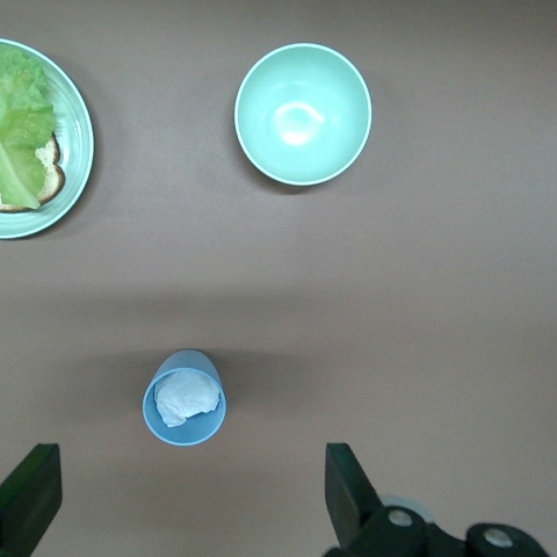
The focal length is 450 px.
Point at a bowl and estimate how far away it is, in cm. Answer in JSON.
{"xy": [303, 105], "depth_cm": 47.7}
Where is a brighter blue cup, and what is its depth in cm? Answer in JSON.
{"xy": [200, 426], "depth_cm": 46.1}
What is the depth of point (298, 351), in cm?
53.0
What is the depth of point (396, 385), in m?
0.542
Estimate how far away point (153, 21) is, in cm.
46.9
